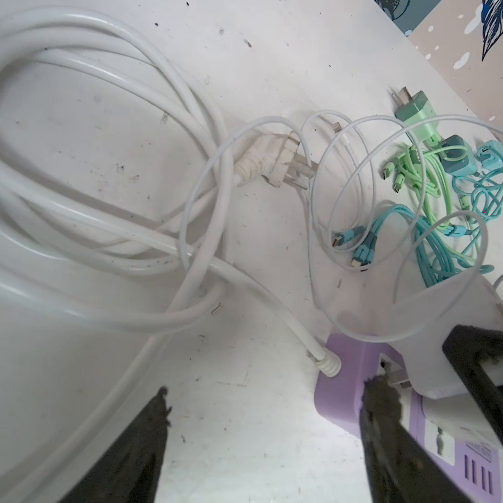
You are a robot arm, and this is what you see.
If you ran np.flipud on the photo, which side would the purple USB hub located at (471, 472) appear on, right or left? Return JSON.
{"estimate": "right"}
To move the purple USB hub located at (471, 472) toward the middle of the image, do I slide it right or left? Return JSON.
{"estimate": "left"}
